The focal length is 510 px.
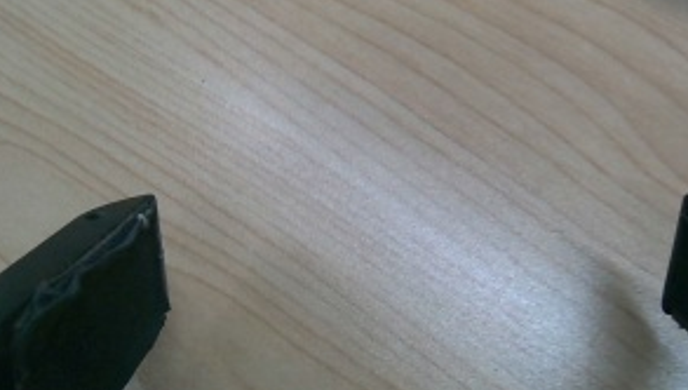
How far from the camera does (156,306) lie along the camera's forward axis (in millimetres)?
85

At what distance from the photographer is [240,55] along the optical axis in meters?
0.140

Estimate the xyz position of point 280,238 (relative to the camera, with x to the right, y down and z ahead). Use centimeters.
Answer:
(-1.4, 1.0, 11.6)

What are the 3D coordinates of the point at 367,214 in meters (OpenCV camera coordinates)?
(0.005, 0.004, 0.117)

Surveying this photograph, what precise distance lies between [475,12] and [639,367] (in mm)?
96

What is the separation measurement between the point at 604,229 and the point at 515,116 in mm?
34

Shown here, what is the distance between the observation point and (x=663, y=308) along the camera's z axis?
0.099m

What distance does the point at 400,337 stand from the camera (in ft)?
0.344

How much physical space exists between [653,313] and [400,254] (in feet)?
0.175

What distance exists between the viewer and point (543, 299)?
0.105 metres

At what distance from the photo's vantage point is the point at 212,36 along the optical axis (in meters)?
0.143

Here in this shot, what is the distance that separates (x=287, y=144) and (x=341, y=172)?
0.016 meters

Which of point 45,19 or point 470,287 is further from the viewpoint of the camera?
point 45,19

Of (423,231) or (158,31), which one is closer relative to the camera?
(423,231)

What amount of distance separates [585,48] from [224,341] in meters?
0.115

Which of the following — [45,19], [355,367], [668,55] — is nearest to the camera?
[355,367]

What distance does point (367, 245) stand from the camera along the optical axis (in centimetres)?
11.4

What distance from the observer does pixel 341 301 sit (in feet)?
0.358

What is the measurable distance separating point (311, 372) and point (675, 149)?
9.7 centimetres

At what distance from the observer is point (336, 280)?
111 mm

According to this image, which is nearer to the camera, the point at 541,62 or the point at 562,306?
the point at 562,306

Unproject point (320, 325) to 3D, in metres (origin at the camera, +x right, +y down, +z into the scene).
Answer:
(-0.005, 0.027, 0.107)

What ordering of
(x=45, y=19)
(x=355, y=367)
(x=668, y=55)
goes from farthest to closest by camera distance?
1. (x=45, y=19)
2. (x=668, y=55)
3. (x=355, y=367)
